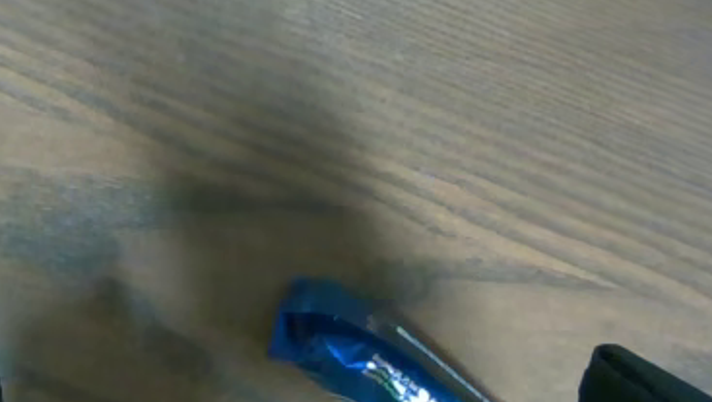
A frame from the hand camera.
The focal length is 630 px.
From the camera, how far is pixel (x=129, y=274)? A rough figure will do. Answer: Roughly 187 mm
How much depth separates pixel (x=251, y=2) from pixel (x=619, y=134)? A rough figure will do. Answer: Roughly 40 mm
I want to know how far pixel (x=468, y=33) is from the camera. A rough figure will do. Answer: Roughly 260 mm
What's the distance from my viewpoint to pixel (x=152, y=136)? A rough figure will do. Answer: Roughly 202 mm
In this image, is pixel (x=28, y=70) over 400 mm away from the camera? Reply YES or NO. Answer: NO
